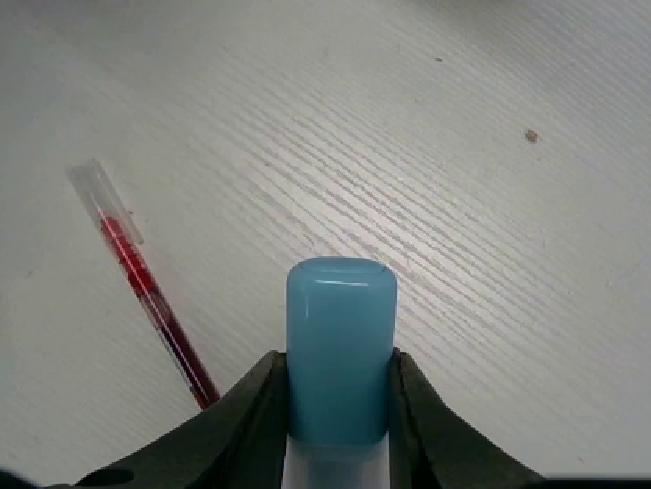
Check whether the smooth light-blue cap measures more than 2 in from side to side. (Y/N) -> N
What is the distance between the red pen at pixel (89, 180) and the smooth light-blue cap at pixel (339, 297), measured point to point? -> 7.9 in
What's the biggest dimension of the smooth light-blue cap? -> 1.6 in
What's the distance to the smooth light-blue cap from the camera position? -> 5.1 in
If I'm looking through this camera, how far away is the red pen? -> 11.0 in
